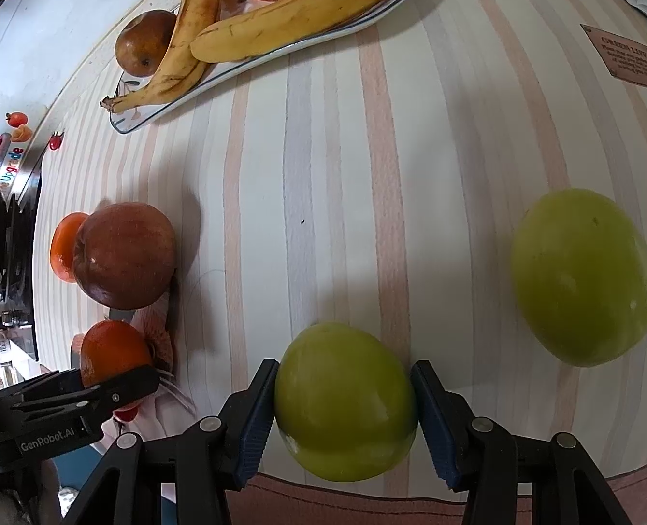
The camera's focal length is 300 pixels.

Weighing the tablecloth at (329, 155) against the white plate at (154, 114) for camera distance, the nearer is the tablecloth.
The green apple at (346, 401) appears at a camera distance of 8 cm.
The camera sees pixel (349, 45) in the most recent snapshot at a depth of 14 cm.
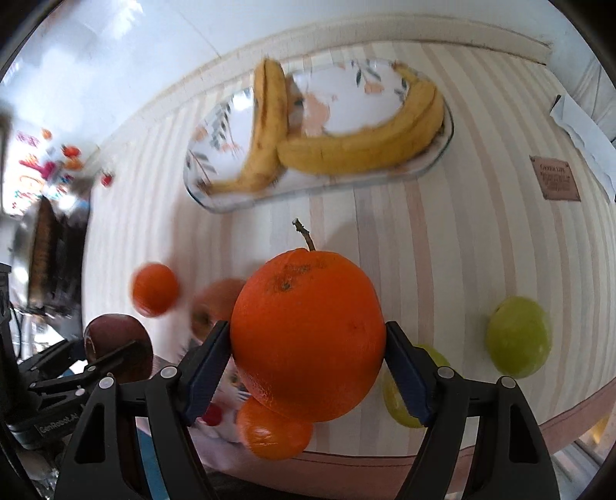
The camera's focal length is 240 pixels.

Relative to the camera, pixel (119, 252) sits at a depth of 30 cm.
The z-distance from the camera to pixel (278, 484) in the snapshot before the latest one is 14 cm.
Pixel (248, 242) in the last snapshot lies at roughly 22 cm from the camera.
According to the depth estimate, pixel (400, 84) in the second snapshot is 18 cm from the camera.
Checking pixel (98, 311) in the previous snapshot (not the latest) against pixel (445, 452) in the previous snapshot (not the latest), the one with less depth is pixel (445, 452) in the previous snapshot (not the latest).
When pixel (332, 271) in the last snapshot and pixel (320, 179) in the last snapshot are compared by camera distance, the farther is pixel (320, 179) in the last snapshot.
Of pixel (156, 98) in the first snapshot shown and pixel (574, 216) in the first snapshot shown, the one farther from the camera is pixel (156, 98) in the first snapshot shown.
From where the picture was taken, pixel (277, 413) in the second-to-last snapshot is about 9 cm away.
